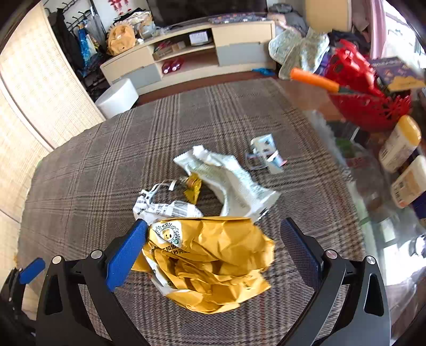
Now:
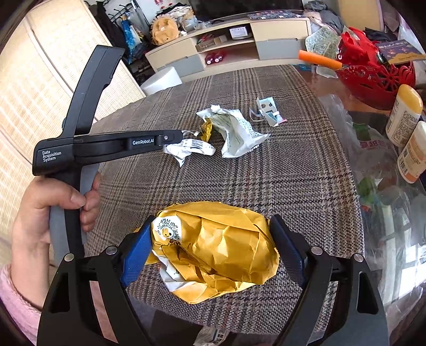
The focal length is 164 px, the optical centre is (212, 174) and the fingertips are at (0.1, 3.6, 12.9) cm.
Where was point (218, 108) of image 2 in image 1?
[203, 153]
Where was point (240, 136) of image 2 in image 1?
[243, 198]
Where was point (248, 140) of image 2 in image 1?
[255, 204]
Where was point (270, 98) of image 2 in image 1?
[267, 135]
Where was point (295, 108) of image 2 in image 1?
[292, 142]
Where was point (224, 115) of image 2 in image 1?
[216, 167]
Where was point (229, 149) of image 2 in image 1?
[228, 214]
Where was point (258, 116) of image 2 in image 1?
[251, 157]
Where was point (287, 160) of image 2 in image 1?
[297, 217]
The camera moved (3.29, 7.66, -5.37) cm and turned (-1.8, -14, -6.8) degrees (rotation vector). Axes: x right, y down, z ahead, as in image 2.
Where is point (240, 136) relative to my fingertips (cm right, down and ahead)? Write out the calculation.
Same point in image 1: (243, 198)
Lens distortion: small
Without the rotation = (243, 198) rotated by (1.8, 14, 6.8) degrees = (284, 201)
Disparity in y = 201 - 136 = 65 px
Pixels from centre = 201 - 174 = 27 px
Depth = (focal length * move down - pixels from centre * move ahead) / disparity = (164 * 7.66 - 27 * (-5.37)) / 65 = (1256.24 - (-144.99)) / 65 = 1401.23 / 65 = 21.6 cm
Right of the camera: about 3.7 cm
Down from the camera: about -5.2 cm
From the fingertips = (right, down, depth) - fingertips = (3.7, -5.2, 21.6) - (0.1, 3.6, 12.9) = (3.6, -8.8, 8.7) cm
Between the fingers? no
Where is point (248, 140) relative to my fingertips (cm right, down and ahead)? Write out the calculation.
Same point in image 1: (255, 204)
Lens distortion: small
Without the rotation = (255, 204) rotated by (1.8, 14, 6.8) degrees = (297, 209)
Disparity in y = 209 - 140 = 69 px
Pixels from centre = 209 - 174 = 35 px
Depth = (focal length * move down - pixels from centre * move ahead) / disparity = (164 * 7.66 - 35 * (-5.37)) / 69 = (1256.24 - (-187.95)) / 69 = 1444.19 / 69 = 20.9 cm
Right of the camera: about 4.7 cm
Down from the camera: about -4.5 cm
From the fingertips = (right, down, depth) - fingertips = (4.7, -4.5, 20.9) - (0.1, 3.6, 12.9) = (4.6, -8.1, 8.0) cm
Between the fingers? no
